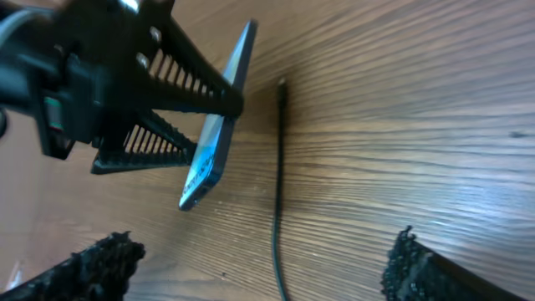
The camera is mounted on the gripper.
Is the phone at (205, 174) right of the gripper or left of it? left
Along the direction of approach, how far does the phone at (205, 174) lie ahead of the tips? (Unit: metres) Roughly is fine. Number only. 0.06
